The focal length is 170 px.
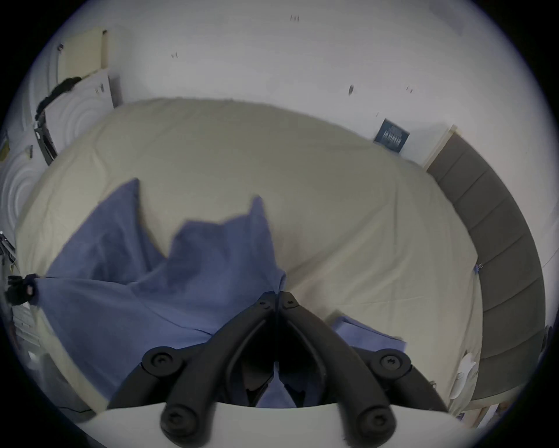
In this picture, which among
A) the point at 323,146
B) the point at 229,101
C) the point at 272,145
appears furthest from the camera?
the point at 229,101

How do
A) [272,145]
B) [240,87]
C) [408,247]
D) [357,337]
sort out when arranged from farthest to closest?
[240,87] > [272,145] > [408,247] > [357,337]

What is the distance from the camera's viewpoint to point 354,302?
21.6cm

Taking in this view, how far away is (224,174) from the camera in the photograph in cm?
30.6

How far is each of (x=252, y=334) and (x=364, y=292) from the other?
0.227 metres

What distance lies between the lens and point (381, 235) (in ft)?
0.967

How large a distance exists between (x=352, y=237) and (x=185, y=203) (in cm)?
30.0

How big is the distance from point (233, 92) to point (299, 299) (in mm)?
967

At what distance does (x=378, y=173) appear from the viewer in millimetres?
435

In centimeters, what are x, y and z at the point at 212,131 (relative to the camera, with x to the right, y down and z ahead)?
(-19.3, -26.4, 40.0)

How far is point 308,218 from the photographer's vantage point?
0.284 m

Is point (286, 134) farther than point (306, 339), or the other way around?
point (286, 134)

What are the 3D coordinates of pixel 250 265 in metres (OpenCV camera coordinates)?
(-0.037, 0.053, 0.204)

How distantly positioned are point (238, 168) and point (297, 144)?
205mm

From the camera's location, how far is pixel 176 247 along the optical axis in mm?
202

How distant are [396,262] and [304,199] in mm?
222

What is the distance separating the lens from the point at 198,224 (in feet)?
0.768

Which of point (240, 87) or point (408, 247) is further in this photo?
point (240, 87)

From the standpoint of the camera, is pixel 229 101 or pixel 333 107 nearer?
pixel 229 101

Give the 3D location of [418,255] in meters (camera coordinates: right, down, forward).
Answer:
(0.313, 0.071, 0.284)

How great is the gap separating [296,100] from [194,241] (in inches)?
32.29

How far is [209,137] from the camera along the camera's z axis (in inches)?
14.85

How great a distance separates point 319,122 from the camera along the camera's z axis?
60.3cm
